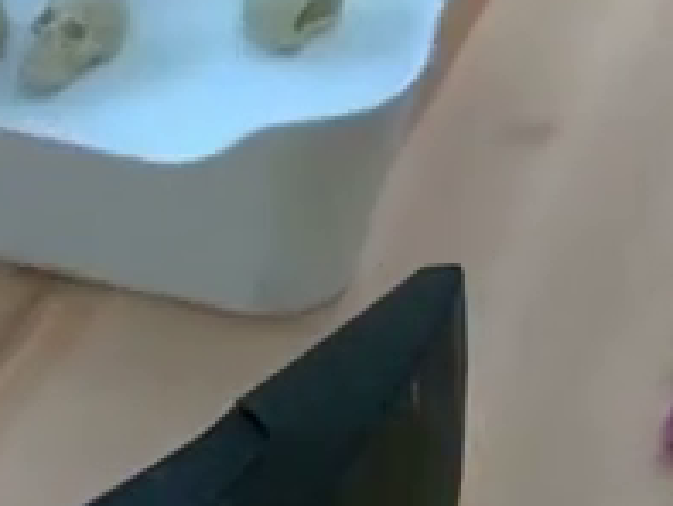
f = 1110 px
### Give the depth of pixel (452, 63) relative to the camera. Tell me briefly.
Looks like 336 millimetres.

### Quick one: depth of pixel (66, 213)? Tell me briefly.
Depth: 254 millimetres.

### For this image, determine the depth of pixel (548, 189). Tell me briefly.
Approximately 308 millimetres.

